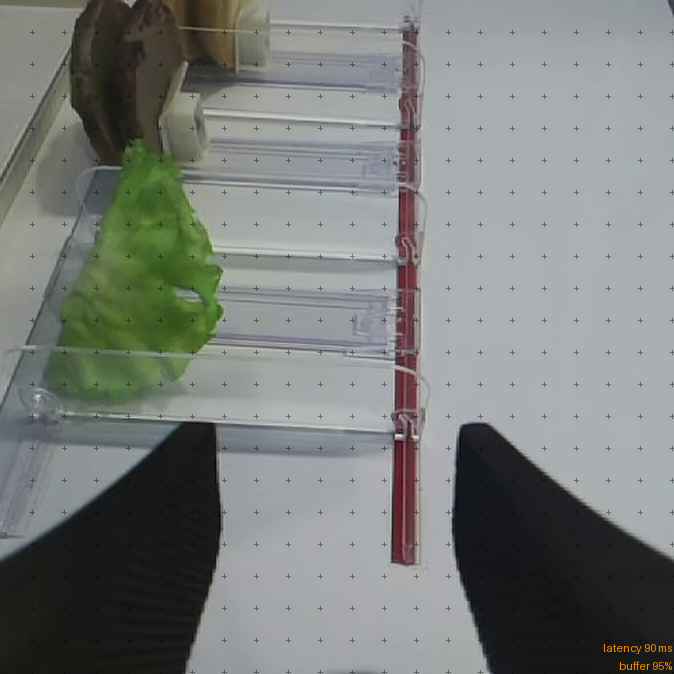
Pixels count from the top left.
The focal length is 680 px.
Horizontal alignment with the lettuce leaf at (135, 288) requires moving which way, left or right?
left

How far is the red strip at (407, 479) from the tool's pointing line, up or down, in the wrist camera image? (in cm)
10.8 cm down

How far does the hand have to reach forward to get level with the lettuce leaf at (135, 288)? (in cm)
roughly 17.2 cm

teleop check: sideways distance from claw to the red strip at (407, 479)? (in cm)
3.0 cm to the right

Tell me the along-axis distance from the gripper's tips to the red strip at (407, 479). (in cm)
roughly 14.7 cm

